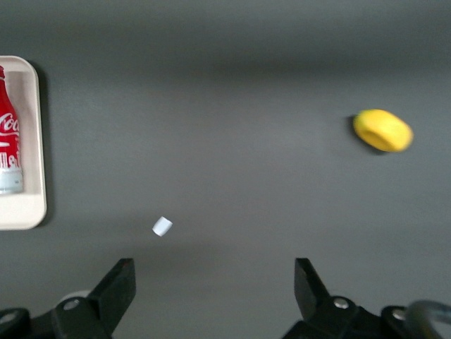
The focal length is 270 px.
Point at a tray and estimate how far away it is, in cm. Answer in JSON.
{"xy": [22, 207], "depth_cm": 42.9}
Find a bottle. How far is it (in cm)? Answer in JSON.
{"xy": [9, 145], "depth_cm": 40.4}
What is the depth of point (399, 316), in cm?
8.7
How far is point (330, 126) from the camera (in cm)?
43.8
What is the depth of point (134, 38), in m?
0.423
